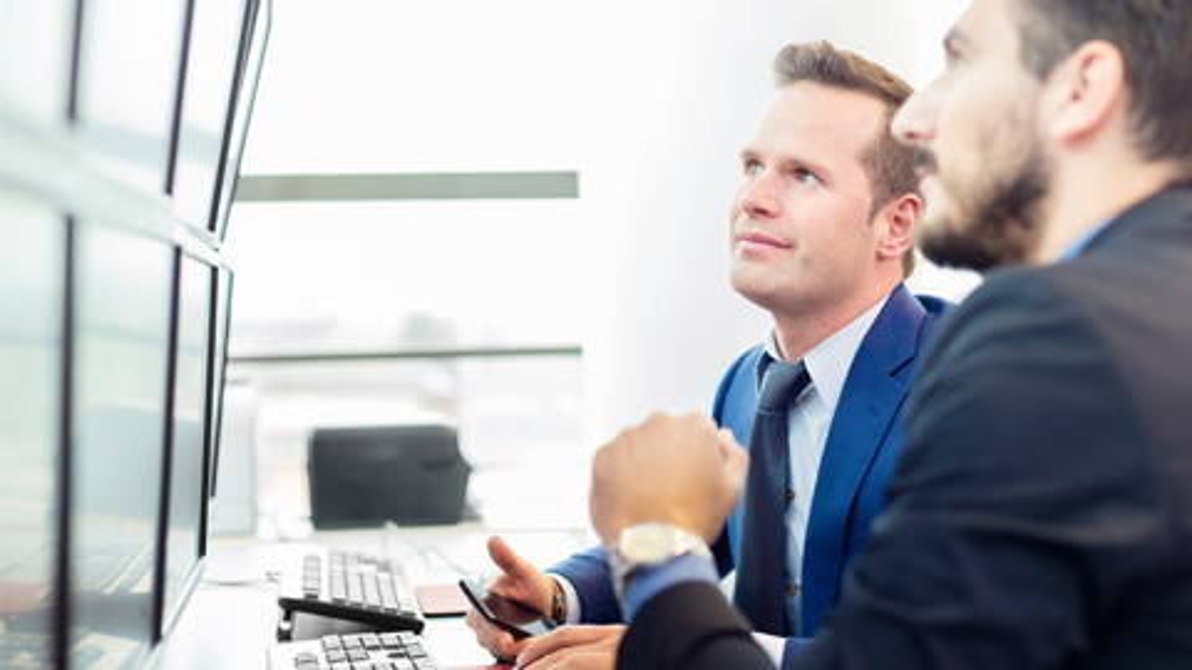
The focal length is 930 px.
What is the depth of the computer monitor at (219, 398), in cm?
161.5
